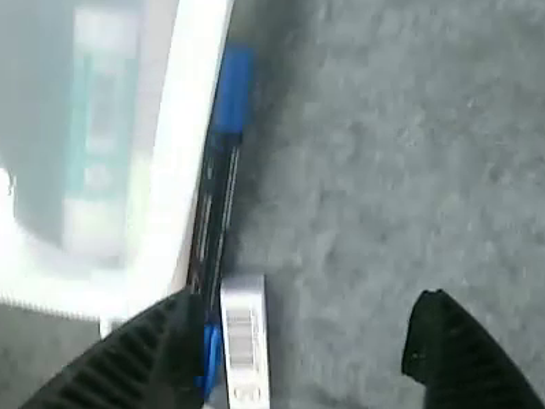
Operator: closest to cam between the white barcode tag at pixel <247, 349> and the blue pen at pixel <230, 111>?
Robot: Of the white barcode tag at pixel <247, 349> and the blue pen at pixel <230, 111>, the lower depth value goes to the blue pen.
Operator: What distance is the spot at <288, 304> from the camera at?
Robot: In this image, the depth of the spot at <288, 304> is roughly 22.4 centimetres.
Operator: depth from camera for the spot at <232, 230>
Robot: From the viewpoint of this photo, the spot at <232, 230> is 21.3 centimetres away.
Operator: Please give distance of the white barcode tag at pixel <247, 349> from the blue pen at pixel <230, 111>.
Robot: Straight-line distance, the white barcode tag at pixel <247, 349> to the blue pen at pixel <230, 111>: 8.7 centimetres.
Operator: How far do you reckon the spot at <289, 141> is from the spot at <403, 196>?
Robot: A straight line from the spot at <289, 141> to the spot at <403, 196> would be 4.2 centimetres long.
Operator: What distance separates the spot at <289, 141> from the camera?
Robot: The camera is separated from the spot at <289, 141> by 20.1 centimetres.
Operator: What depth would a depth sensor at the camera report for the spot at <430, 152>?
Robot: The photo places the spot at <430, 152> at a depth of 20.2 centimetres.
